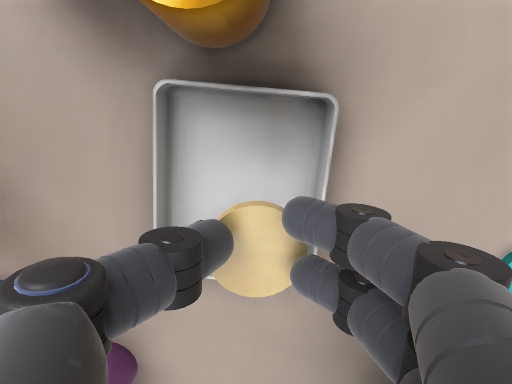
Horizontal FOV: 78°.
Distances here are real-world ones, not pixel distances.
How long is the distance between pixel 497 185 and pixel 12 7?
376 mm

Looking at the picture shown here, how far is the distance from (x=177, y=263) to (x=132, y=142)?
0.155m

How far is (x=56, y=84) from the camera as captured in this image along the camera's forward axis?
0.228 m

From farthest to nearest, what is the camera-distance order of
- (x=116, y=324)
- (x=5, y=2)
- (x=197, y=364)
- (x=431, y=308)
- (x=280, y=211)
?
1. (x=197, y=364)
2. (x=5, y=2)
3. (x=280, y=211)
4. (x=116, y=324)
5. (x=431, y=308)

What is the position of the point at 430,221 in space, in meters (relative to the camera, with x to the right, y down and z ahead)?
(0.141, 0.024, 0.256)

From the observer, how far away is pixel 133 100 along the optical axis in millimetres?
231

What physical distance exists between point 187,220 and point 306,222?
14.3 cm

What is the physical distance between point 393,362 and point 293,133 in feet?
0.543

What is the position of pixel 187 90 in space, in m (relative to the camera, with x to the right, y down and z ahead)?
(-0.049, -0.072, 0.225)

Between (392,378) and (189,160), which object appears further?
(189,160)

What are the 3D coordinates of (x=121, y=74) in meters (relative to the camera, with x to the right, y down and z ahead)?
(-0.096, -0.084, 0.226)

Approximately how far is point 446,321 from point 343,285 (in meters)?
0.066

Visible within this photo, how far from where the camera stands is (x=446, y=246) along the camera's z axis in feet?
0.312

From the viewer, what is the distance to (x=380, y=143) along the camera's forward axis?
239 millimetres

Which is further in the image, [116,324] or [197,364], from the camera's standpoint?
[197,364]

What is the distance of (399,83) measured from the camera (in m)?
0.227

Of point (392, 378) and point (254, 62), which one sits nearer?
point (392, 378)

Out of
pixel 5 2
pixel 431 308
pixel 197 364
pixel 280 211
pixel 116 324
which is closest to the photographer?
pixel 431 308

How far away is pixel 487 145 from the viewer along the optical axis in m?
0.239

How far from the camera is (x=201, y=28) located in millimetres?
164

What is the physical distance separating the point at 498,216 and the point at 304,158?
16.5 centimetres

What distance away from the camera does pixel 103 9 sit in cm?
21.5

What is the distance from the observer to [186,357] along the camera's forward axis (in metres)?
0.293
